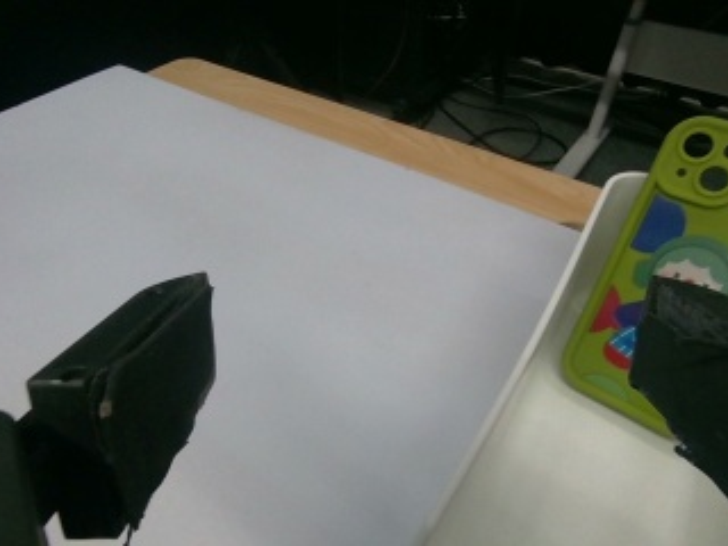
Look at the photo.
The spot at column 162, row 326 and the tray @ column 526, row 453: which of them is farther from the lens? the tray @ column 526, row 453
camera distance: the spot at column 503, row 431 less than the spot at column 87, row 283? yes
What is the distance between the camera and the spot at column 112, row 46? approximately 1.202m
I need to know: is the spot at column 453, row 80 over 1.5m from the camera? yes
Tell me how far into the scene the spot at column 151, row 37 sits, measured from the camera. approximately 1.287m
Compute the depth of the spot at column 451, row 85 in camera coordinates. approximately 1.870m
